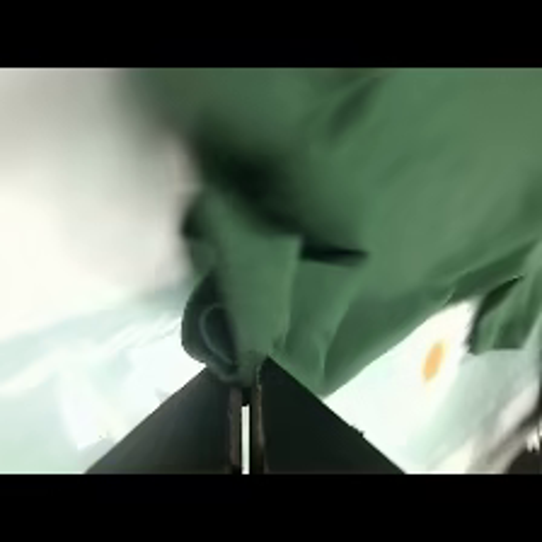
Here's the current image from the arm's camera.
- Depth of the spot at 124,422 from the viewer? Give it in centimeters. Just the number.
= 25.8
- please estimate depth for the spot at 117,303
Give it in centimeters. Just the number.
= 23.4
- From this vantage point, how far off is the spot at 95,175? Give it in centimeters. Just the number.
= 20.2
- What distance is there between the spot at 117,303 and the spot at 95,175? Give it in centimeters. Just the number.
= 5.6
